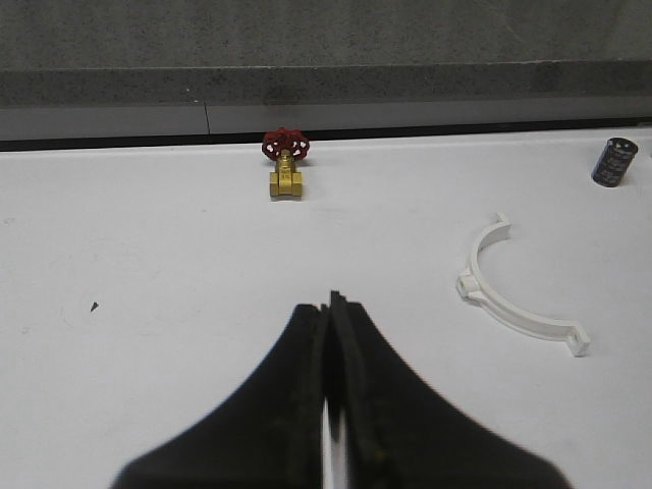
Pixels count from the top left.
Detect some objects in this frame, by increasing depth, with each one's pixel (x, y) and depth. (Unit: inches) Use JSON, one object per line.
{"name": "white curved plastic part", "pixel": [472, 285], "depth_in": 16.8}
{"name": "black cylinder", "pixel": [610, 168], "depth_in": 20.6}
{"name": "brass valve with red handle", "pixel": [284, 147], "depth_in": 21.3}

